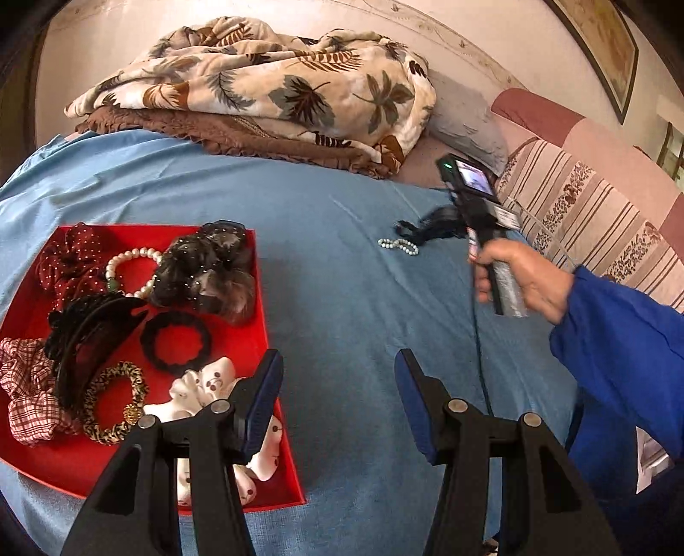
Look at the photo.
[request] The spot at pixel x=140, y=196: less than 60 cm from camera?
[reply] Yes
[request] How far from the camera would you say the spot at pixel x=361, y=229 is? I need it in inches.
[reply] 15.2
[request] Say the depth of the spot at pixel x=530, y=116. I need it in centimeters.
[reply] 62.6
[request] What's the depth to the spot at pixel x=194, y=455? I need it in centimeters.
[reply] 5.1
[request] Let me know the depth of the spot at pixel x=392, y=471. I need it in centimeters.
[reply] 15.3
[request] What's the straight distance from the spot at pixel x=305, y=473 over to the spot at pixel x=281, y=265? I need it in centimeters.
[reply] 20.4
